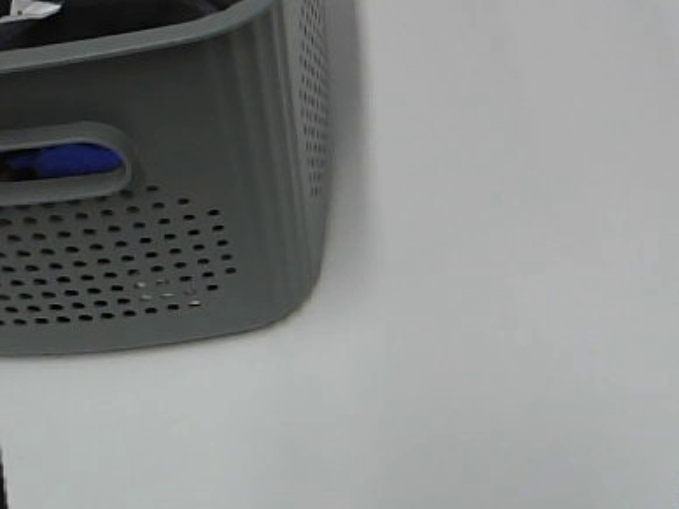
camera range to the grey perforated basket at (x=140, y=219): 35.5 centimeters
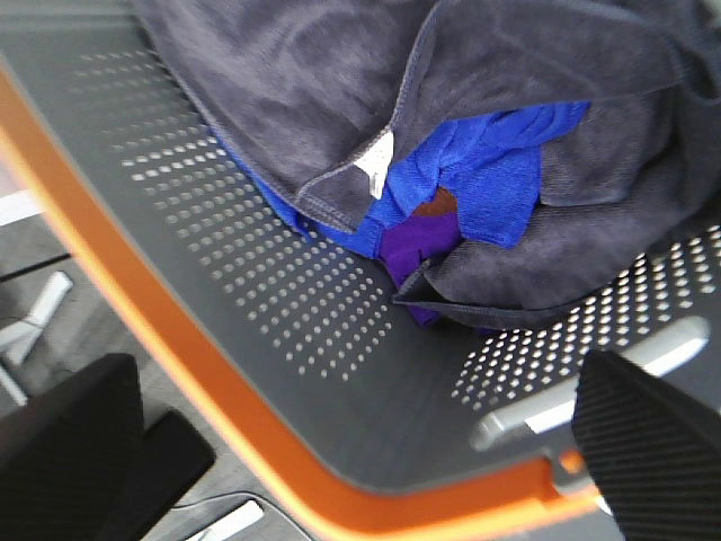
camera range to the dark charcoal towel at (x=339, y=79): 31.3 centimeters
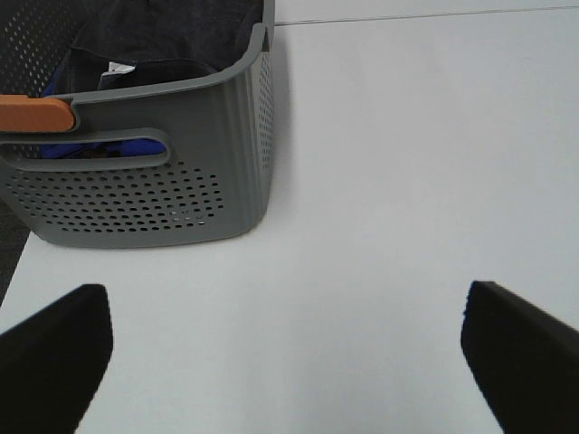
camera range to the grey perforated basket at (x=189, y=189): 36.6 centimeters
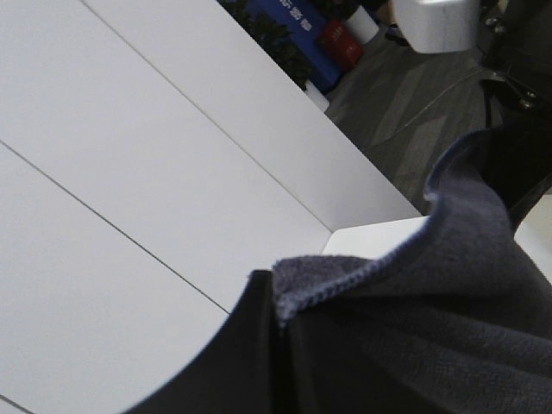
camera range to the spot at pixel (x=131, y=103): 112.0 centimeters
